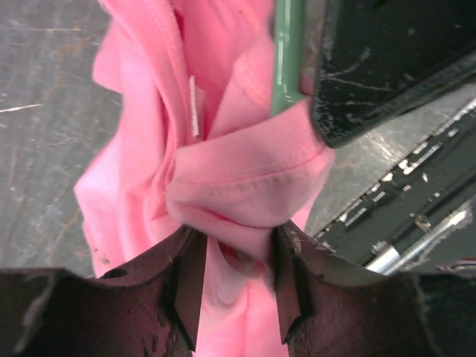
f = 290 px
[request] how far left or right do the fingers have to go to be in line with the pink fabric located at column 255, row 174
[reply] right 0.007 m
